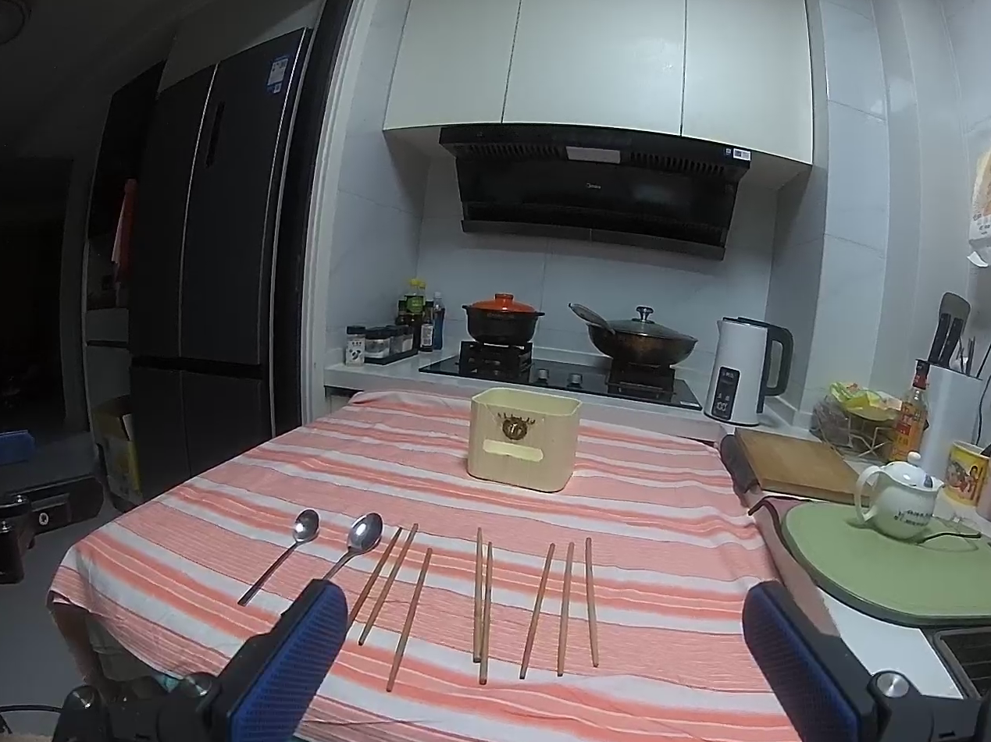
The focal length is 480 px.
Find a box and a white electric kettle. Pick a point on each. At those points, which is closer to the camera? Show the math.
Box: at (522, 437), depth ≈ 73.3 cm
White electric kettle: at (739, 388), depth ≈ 103.5 cm
Comparison: 73.3 < 103.5
Closer: box
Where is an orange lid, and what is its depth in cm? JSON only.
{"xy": [501, 303], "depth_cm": 137.7}
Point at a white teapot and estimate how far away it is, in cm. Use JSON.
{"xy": [900, 511], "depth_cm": 48.1}
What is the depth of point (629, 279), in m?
1.569
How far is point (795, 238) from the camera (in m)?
1.199
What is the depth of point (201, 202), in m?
1.095
